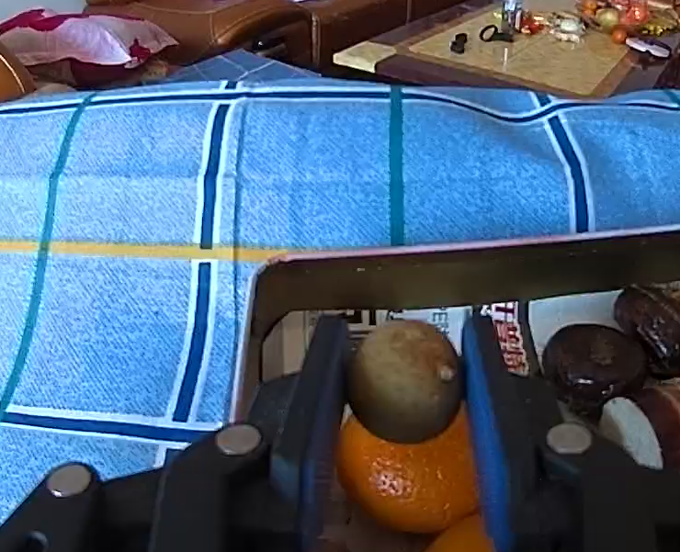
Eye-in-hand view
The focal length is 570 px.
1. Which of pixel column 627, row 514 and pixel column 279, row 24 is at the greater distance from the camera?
Pixel column 279, row 24.
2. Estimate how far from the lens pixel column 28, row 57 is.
About 1045 mm.
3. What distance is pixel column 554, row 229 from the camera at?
About 222 mm.
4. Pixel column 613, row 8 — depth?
About 1561 mm.
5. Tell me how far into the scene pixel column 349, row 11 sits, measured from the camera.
About 2022 mm.
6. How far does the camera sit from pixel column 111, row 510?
About 76 mm.
